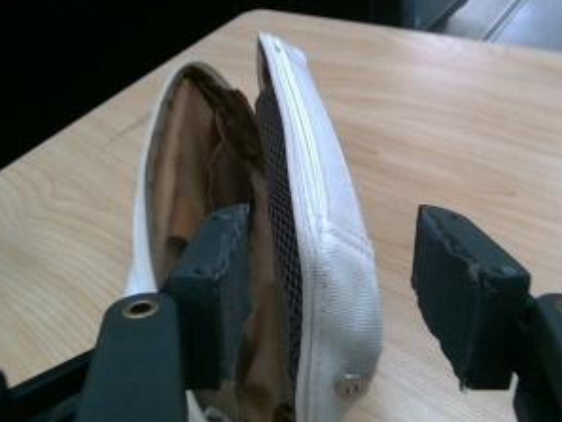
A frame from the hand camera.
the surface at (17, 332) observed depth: 26.3 centimeters
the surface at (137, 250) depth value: 13.9 centimeters
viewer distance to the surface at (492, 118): 30.7 centimeters
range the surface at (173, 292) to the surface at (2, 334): 25.5 centimeters
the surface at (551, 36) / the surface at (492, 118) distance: 158.5 centimeters
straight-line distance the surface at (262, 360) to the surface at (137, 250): 8.2 centimeters
